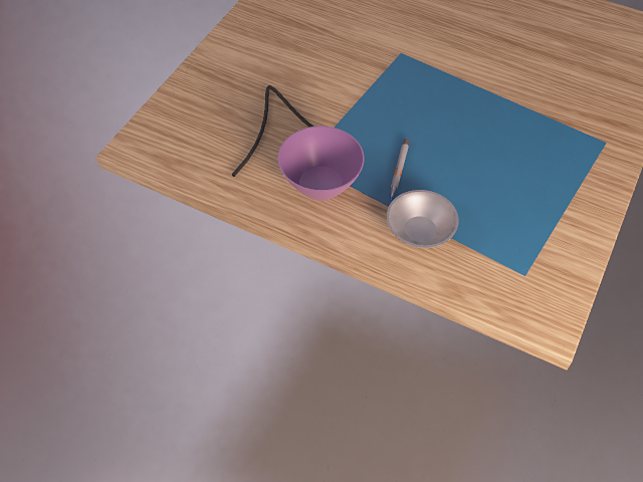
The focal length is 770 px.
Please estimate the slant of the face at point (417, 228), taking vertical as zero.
90 deg

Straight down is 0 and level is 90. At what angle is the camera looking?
35 deg

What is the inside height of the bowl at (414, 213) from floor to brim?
26 mm

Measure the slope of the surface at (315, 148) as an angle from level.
61 deg

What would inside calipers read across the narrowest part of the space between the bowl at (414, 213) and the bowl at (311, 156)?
59 mm

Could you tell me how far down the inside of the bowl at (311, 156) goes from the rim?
55 mm

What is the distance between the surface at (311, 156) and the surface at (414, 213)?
176 mm

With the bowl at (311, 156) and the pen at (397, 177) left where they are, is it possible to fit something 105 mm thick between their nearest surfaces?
no

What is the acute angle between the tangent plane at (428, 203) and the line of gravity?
43 deg

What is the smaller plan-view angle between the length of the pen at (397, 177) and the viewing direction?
14 deg

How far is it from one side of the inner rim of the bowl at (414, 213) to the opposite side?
93 mm

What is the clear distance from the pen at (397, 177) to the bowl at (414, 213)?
24 mm

